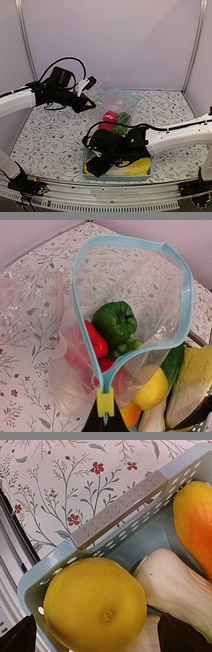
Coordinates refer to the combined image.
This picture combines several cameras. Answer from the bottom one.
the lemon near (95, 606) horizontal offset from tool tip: Left 0.001 metres.
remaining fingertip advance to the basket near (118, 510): 0.042 metres.
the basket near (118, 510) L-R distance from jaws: Right 0.014 metres.
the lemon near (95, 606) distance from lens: 0.086 metres.
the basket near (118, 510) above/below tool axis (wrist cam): Up 0.060 metres.
